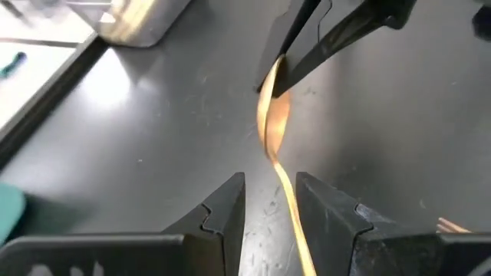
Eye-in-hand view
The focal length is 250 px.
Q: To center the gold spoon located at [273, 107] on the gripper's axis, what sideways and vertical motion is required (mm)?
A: 3 millimeters right, 26 millimeters up
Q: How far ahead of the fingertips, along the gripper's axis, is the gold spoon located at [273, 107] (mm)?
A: Approximately 34 millimeters
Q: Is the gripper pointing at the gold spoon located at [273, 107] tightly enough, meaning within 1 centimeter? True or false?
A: False
